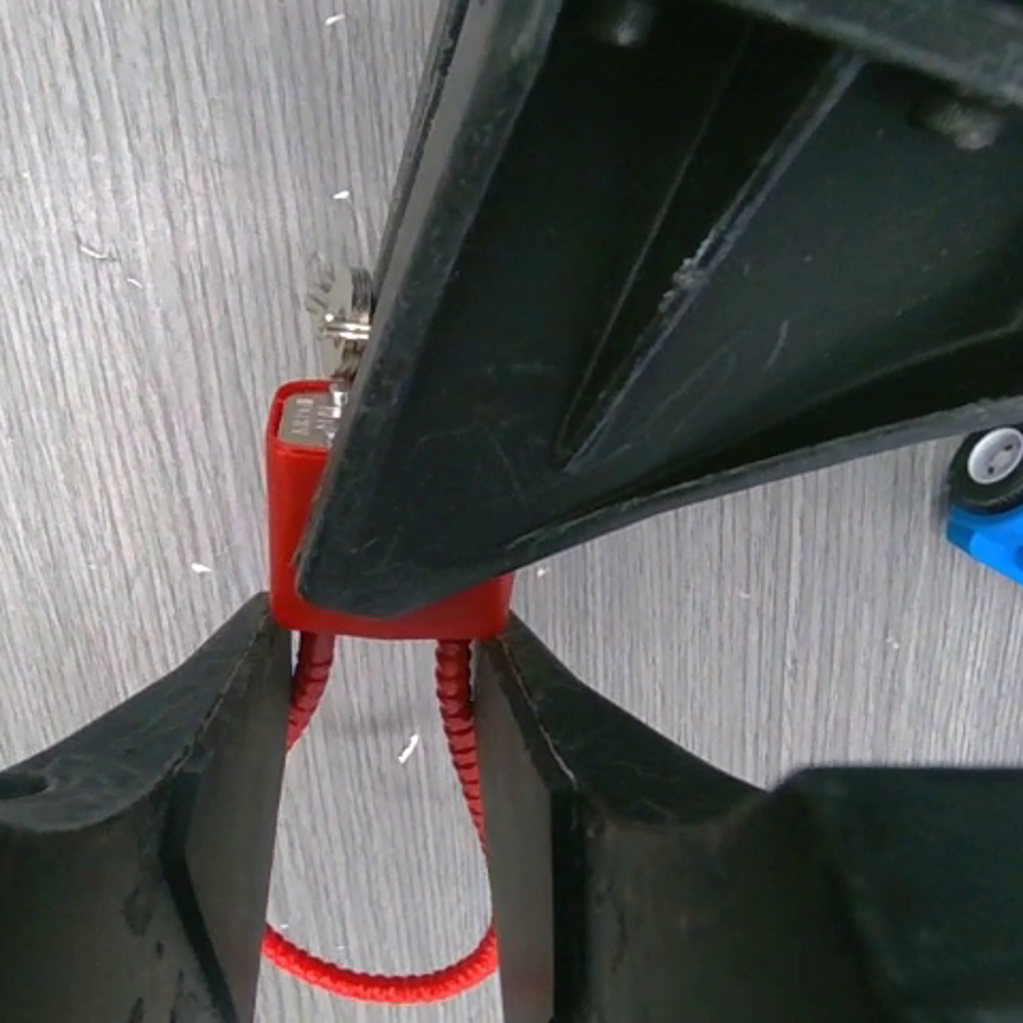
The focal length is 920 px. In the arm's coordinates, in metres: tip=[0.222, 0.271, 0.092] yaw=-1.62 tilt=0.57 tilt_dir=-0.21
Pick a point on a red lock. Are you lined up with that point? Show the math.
Red lock: at (465, 616)
Where the gripper would land: (354, 481)
Gap right in the image ≈ 0.009 m
Gap up in the image ≈ 0.010 m, after correcting for the viewing angle (in raw pixels, the point is below the landing spot)
Image right, in the arm's axes = (cos(yaw), sin(yaw)) = (cos(-1.62), sin(-1.62)) = (-0.049, -0.999)
Image up, in the arm's axes = (-sin(yaw), cos(yaw)) = (0.999, -0.049)
Move = gap right × image right + gap up × image up = 0.009 × (-0.049, -0.999) + 0.010 × (0.999, -0.049) = (0.010, -0.009) m
Target = tip + move = (0.222, 0.271) + (0.010, -0.009) = (0.232, 0.262) m
Length of the move = √(0.010² + (-0.009)²) = 0.013 m
Lined up (within 0.02 m)? 0.013 < 0.02, so yes
